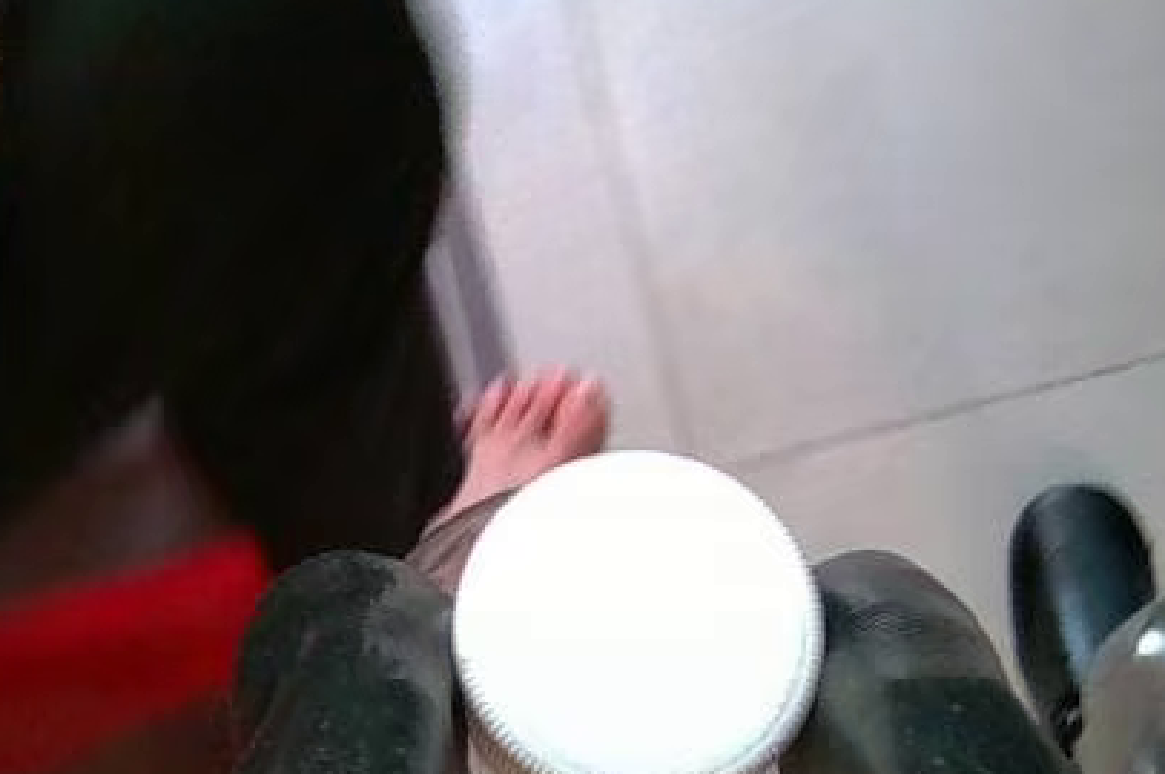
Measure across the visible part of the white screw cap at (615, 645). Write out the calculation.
Physical size ≈ 2.7 cm
Opposite edges: (454, 645), (822, 645)
Size in the image = 822 - 454 = 368 px
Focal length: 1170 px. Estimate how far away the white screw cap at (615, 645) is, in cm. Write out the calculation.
Distance = focal length · physical size / size in the image = 1170 · 2.7 / 368 = 8.6 cm
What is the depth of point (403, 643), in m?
0.083
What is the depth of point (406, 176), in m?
0.272
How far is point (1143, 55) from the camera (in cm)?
60.3
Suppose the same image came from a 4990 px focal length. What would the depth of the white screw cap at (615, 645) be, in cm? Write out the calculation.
Distance = focal length · physical size / size in the image = 4990 · 2.7 / 368 = 36.6 cm
